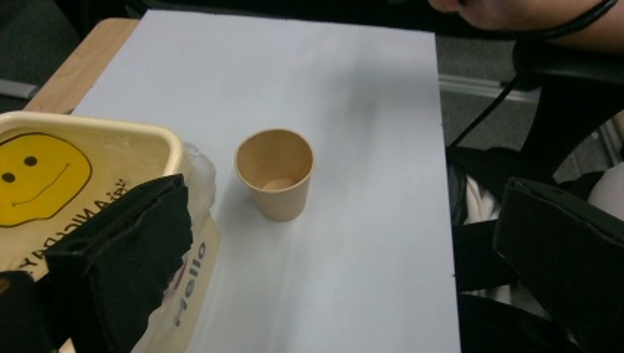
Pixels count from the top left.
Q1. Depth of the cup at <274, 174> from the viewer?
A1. 36.9 centimetres

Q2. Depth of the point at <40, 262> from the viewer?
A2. 28.5 centimetres

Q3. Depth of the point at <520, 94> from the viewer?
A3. 133.2 centimetres

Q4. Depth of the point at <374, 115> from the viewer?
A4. 43.1 centimetres

